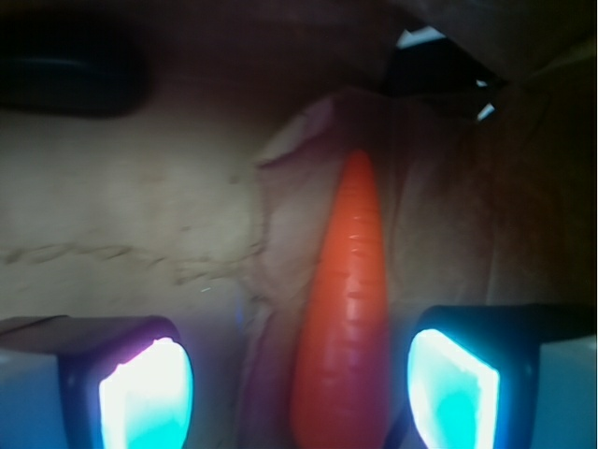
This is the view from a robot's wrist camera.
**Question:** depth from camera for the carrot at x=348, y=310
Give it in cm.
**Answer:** 9.1

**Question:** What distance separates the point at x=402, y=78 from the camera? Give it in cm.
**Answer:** 10.8

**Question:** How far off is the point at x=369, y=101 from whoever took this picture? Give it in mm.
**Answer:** 111

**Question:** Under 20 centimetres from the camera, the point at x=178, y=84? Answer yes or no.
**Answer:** Yes

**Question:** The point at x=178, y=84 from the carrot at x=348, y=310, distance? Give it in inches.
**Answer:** 3.6

